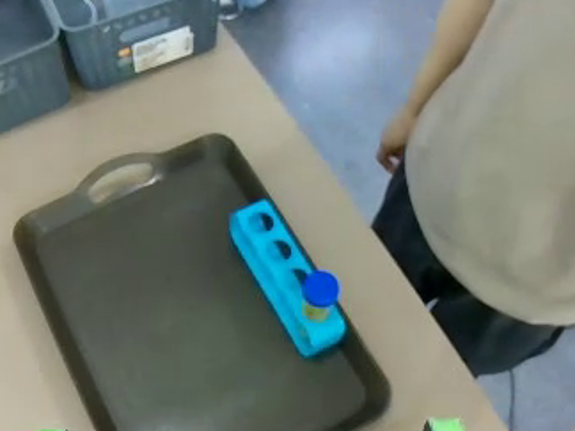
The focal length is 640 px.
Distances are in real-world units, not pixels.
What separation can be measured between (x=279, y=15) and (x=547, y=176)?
1.777 m

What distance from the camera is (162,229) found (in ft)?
2.421

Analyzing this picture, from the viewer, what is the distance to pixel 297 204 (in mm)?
771

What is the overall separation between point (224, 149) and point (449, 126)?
0.890ft

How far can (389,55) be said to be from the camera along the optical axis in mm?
2171

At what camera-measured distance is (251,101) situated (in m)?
0.848

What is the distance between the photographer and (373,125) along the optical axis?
79.15 inches

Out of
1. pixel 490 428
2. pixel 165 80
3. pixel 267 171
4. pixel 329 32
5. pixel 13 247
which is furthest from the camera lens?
pixel 329 32

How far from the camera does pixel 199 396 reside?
0.644m

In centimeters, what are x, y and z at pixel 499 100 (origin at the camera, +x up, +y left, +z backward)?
(11.5, -20.9, -60.8)

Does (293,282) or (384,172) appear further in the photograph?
(384,172)

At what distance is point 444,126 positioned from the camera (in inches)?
28.55

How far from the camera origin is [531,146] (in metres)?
0.593

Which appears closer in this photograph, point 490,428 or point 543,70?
point 543,70

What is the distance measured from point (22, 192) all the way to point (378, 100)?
4.897ft

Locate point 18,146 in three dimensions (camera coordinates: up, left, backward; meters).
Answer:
(0.094, 0.347, -0.787)

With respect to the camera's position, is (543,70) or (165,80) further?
(165,80)

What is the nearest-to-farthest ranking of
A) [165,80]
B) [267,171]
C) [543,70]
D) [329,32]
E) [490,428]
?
1. [543,70]
2. [490,428]
3. [267,171]
4. [165,80]
5. [329,32]

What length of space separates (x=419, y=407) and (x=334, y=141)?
4.520 ft

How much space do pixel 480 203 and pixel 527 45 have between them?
0.648 feet

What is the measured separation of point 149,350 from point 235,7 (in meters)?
1.753

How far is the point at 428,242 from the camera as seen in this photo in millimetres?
828

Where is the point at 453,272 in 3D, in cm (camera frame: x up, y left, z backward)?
(-7.1, -21.3, -80.8)
